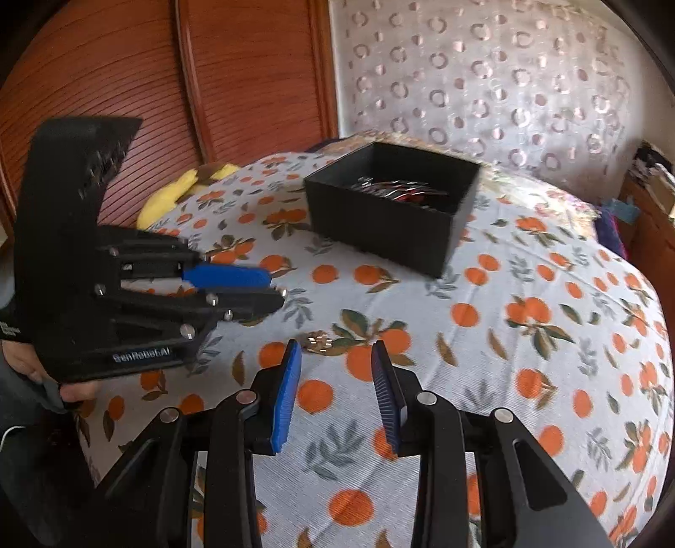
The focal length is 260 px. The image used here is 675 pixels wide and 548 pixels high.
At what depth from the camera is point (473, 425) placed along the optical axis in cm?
6.6

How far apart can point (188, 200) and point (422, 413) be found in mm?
414

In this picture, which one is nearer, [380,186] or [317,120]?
[380,186]

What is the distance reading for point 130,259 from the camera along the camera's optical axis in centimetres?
11.7

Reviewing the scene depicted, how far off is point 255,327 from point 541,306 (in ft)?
0.717

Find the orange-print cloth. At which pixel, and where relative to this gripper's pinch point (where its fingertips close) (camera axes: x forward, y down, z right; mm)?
[506,337], offset (17, -1, 114)

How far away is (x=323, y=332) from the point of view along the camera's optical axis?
0.166 metres

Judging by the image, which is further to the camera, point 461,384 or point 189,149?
point 189,149

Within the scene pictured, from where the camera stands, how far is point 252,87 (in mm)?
759

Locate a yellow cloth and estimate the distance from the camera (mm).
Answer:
(177, 194), 489 mm

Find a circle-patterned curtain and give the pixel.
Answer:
(484, 76)

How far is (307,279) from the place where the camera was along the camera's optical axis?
20.0 centimetres

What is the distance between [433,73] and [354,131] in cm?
92.2

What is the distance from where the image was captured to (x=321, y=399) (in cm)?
13.5

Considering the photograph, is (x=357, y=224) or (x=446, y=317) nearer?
(x=446, y=317)

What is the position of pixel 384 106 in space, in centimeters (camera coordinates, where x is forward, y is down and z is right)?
(175.3, -147.0, 40.2)

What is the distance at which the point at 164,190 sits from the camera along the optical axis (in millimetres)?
463

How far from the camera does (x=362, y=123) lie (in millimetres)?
1963

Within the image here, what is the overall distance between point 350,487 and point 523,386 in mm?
116

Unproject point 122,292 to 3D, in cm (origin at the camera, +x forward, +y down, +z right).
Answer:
(9.0, 0.4, -9.9)
